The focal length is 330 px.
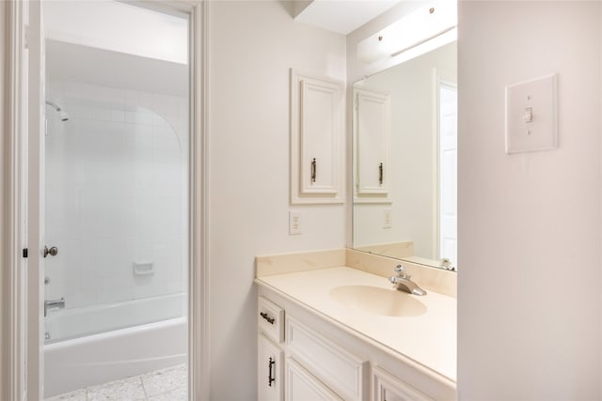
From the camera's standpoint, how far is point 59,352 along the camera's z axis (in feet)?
6.31

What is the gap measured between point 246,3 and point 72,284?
2496 mm

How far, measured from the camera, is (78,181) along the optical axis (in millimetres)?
2646

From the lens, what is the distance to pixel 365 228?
177 cm

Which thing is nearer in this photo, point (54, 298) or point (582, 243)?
point (582, 243)

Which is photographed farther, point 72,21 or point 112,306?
point 112,306

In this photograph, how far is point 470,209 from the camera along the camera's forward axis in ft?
1.84

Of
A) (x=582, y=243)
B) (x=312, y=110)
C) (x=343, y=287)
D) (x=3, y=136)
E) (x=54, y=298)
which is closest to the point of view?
(x=582, y=243)

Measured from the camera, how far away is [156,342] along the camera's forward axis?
2213mm

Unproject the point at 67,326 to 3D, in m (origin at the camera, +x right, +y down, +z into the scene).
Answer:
(-1.83, 0.99, 2.57)

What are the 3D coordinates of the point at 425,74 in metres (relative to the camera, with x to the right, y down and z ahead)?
(0.54, -0.55, 1.43)

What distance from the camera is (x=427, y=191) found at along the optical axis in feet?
4.82

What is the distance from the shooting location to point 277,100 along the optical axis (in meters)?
1.64

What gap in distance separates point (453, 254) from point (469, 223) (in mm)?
894

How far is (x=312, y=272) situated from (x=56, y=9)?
202 cm

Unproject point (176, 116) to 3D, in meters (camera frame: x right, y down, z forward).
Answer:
(-1.10, -0.74, 2.89)

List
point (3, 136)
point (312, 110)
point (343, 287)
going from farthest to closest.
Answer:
point (312, 110) > point (343, 287) > point (3, 136)

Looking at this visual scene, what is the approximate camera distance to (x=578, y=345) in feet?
1.40

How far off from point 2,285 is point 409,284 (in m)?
1.47

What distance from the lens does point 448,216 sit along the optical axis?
1.39 m

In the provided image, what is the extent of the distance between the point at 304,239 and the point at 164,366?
1.42 metres

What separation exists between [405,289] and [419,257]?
0.62 feet

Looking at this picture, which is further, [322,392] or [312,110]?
[312,110]
